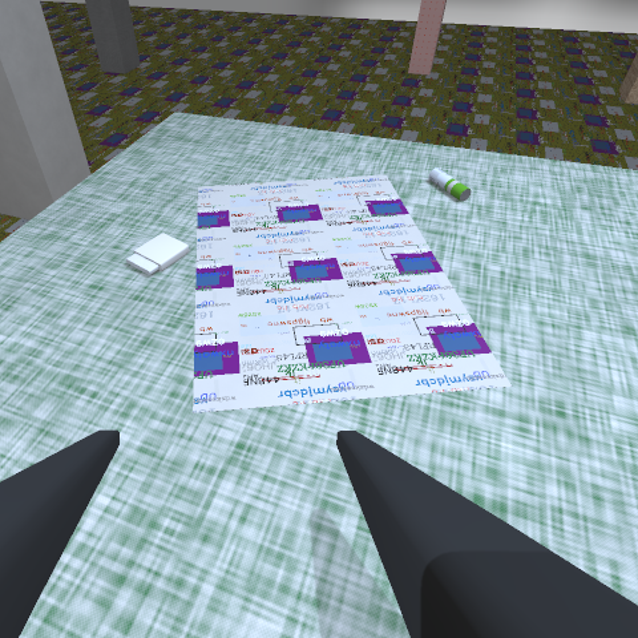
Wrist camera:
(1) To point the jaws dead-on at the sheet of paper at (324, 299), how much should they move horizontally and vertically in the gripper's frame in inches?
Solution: right by 2.7 inches / up by 0.2 inches
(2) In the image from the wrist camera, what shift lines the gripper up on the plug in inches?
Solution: left by 2.8 inches / up by 1.6 inches
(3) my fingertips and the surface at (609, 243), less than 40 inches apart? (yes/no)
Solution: yes
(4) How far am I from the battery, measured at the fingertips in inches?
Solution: around 17.4 inches
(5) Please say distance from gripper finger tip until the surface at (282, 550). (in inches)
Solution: around 5.7 inches
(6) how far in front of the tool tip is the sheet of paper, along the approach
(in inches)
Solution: around 9.9 inches
